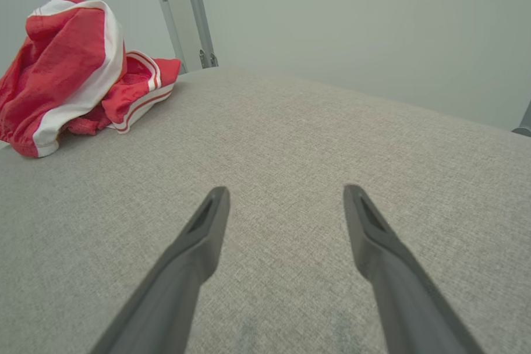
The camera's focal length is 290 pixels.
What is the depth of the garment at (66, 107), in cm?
34.0
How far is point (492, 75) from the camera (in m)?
0.51
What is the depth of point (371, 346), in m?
0.14
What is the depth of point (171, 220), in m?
0.22
